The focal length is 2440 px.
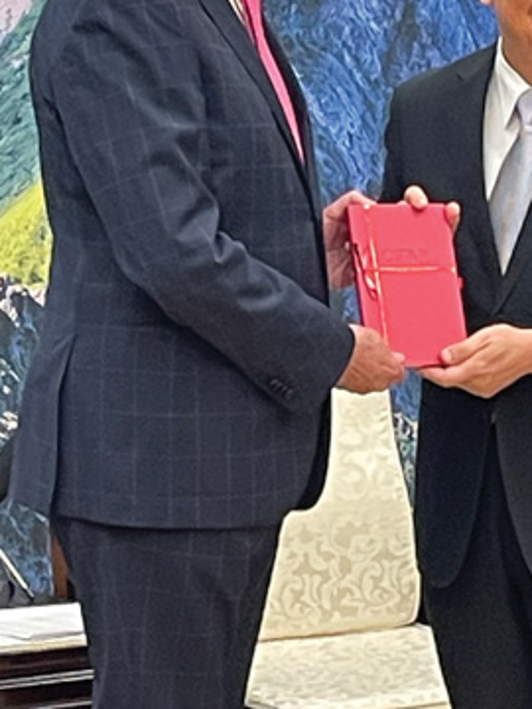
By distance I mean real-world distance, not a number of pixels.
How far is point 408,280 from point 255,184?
0.89ft

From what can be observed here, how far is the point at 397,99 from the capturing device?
327 centimetres

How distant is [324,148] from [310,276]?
13.1 ft

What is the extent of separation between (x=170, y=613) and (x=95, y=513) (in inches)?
5.6

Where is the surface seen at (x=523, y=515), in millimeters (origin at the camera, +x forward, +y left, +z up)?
(3024, -319, -199)

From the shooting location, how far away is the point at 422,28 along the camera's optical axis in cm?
699

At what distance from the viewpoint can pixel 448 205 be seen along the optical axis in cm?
303

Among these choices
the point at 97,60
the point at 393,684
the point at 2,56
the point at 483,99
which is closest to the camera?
the point at 97,60

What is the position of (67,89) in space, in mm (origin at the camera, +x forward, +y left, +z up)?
(2723, 220, 294)

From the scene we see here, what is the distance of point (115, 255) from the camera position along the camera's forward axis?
270cm

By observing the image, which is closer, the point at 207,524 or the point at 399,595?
the point at 207,524

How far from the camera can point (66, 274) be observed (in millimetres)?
2809

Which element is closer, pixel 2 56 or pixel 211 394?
pixel 211 394

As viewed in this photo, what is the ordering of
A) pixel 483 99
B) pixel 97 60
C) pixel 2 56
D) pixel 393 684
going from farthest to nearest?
pixel 2 56 → pixel 393 684 → pixel 483 99 → pixel 97 60

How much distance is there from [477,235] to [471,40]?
4.01m

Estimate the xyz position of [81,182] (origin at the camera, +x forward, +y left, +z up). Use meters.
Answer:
(2.77, 0.21, 0.19)

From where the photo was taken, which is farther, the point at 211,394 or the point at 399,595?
the point at 399,595

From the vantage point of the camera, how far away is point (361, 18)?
22.6ft

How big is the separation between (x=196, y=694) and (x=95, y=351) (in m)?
0.41

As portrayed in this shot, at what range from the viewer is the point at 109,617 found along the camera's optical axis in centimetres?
278

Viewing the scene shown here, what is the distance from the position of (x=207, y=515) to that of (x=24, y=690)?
1.18m

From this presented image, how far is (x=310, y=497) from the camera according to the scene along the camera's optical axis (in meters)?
2.90

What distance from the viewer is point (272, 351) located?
2710 millimetres
